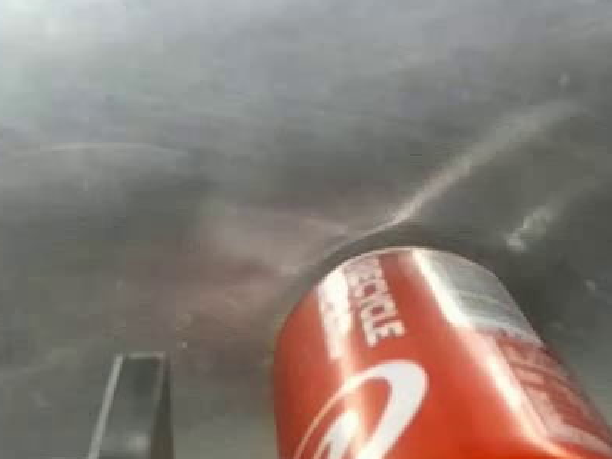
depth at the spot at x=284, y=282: 235 millimetres.
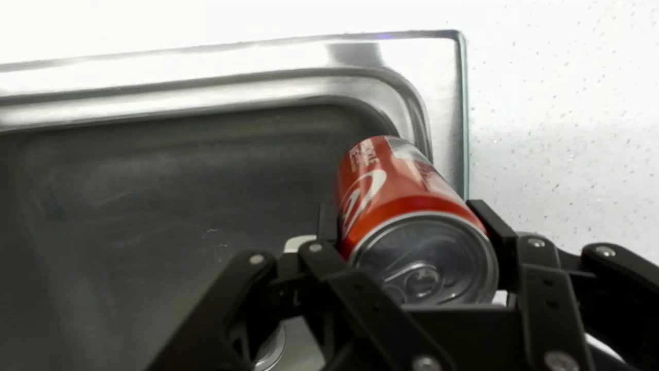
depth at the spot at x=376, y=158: 176 millimetres.
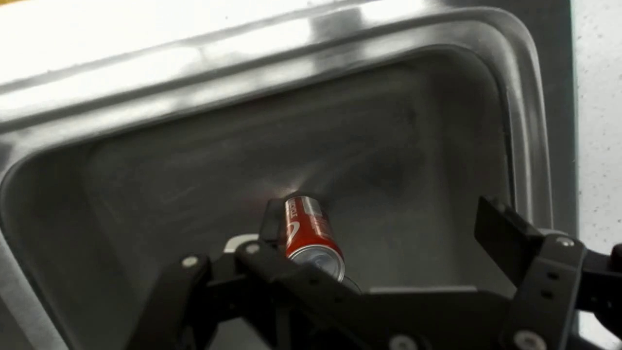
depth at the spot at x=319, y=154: 373 millimetres.
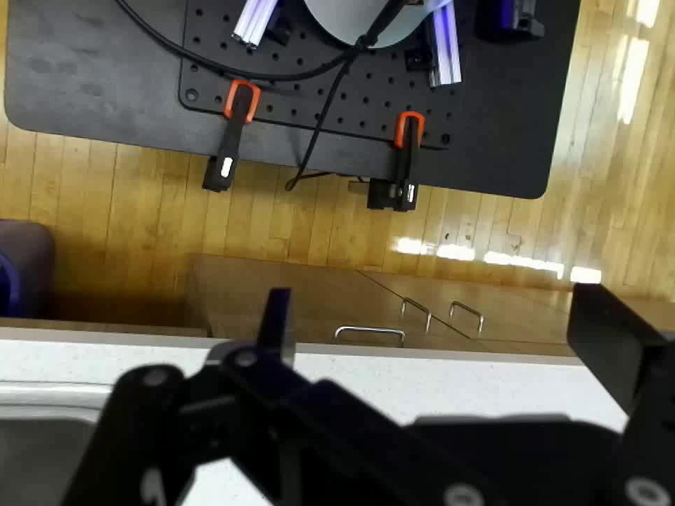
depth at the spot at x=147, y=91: 512 millimetres.
